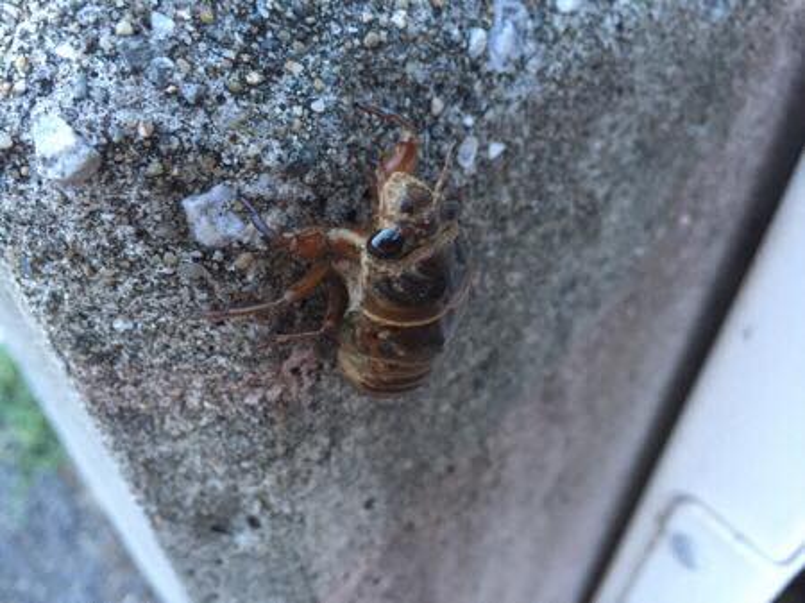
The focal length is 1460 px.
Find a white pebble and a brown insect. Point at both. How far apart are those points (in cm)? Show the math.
White pebble: pixel (215, 217), depth ≈ 14.4 cm
Brown insect: pixel (383, 274), depth ≈ 15.4 cm
Difference in the image plane ≈ 1.7 cm
Depth difference = 15.4 − 14.4 = 1.0 cm
Distance = √(difference in the image plane² + depth difference²) = √(1.7² + 1.0²) = 2.0 cm
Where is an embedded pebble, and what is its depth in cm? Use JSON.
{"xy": [63, 151], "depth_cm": 13.8}
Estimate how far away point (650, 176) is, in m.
0.184
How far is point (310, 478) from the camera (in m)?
0.165
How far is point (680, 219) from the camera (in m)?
0.197
